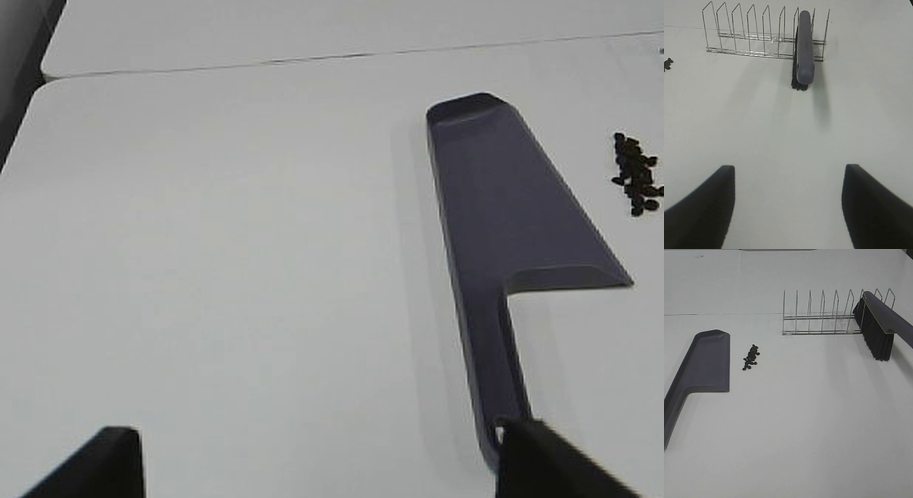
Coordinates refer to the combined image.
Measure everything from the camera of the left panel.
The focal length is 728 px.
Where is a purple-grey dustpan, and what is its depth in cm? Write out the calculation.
Pixel: (512, 214)
Edge pixels: (453, 288), (616, 260)
Apparent size = √((616 - 453)² + (288 - 260)²) = 165 px
Actual size ≈ 11.3 cm
Distance = focal length × actual size / apparent size = 728 × 11.3 / 165 = 49.9 cm
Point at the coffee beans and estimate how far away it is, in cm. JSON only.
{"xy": [641, 175], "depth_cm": 54.8}
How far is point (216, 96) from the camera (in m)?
0.642
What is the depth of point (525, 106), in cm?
61.2
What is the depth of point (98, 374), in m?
0.449
